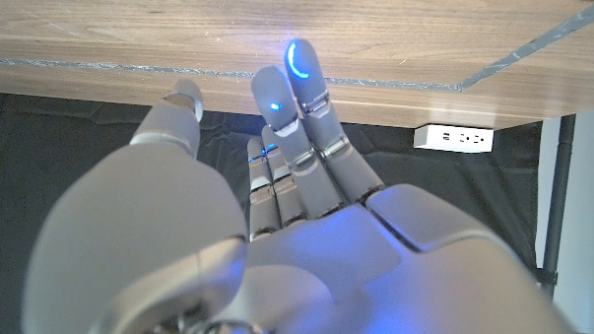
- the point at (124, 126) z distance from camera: 63.7 cm
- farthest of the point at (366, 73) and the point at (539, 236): The point at (539, 236)
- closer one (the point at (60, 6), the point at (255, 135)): The point at (60, 6)
